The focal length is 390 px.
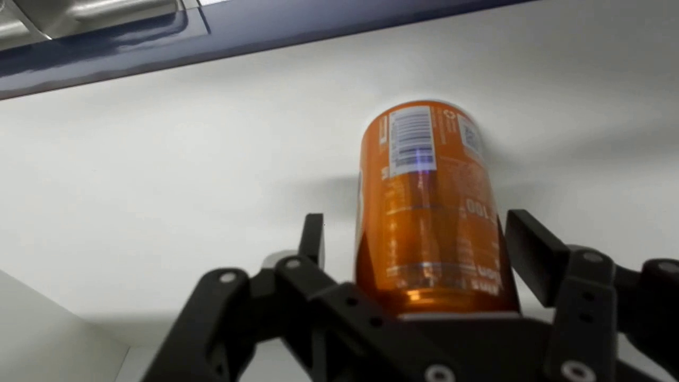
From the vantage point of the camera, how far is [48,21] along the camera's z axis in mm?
930

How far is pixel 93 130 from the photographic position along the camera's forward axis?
0.660 feet

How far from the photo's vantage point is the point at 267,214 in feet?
0.800

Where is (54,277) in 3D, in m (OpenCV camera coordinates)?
(-0.246, 0.078, 0.330)

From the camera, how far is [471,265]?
125 mm

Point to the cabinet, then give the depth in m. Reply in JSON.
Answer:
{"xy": [185, 153], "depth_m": 0.209}

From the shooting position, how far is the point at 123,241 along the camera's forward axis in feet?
0.917

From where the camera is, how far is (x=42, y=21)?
0.926 metres

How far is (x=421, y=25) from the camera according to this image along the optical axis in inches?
5.89

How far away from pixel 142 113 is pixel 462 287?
16.7cm

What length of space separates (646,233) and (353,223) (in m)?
0.176

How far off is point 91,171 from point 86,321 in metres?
0.259

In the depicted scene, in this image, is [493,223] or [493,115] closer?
[493,223]

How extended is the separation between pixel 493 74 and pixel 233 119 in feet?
0.394

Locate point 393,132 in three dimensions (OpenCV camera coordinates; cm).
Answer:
(2.2, -2.3, 16.6)

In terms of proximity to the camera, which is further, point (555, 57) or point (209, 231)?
point (209, 231)

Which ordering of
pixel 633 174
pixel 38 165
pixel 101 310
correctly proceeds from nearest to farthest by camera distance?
pixel 633 174, pixel 38 165, pixel 101 310

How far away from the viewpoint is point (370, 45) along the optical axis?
157mm
